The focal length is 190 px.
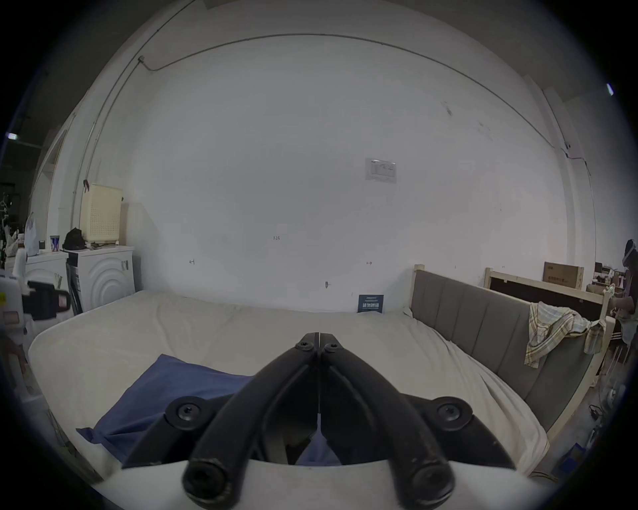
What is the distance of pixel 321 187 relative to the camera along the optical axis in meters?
1.174

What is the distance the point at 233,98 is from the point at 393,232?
1.657 meters

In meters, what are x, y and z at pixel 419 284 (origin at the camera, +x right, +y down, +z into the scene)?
(0.627, 0.184, 1.067)

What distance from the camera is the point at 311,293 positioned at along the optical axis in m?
1.214

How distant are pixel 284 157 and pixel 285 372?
131.1 cm

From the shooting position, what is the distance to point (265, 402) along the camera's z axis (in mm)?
50

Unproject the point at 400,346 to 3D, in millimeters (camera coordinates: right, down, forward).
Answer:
(360, 400, 722)

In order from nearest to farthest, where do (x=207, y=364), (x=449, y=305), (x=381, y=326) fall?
(x=207, y=364) < (x=449, y=305) < (x=381, y=326)

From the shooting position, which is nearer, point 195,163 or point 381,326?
point 381,326

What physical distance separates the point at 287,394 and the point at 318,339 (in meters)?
0.047

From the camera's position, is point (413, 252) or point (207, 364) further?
point (413, 252)

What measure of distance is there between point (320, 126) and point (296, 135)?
0.599 ft

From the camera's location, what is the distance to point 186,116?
3.520ft

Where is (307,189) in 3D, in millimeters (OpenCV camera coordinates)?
(-74, -427, 1172)

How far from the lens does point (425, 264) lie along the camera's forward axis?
1232 millimetres

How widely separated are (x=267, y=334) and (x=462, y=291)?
0.908 m

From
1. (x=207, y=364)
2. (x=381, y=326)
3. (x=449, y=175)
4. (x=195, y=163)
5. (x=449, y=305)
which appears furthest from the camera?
(x=449, y=175)

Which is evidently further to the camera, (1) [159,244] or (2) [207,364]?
(1) [159,244]

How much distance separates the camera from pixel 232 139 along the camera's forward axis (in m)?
1.122

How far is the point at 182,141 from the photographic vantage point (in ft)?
3.604

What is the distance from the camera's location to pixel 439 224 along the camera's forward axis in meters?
1.218

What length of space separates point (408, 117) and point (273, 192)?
1.248 meters

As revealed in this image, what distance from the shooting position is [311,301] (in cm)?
121.8
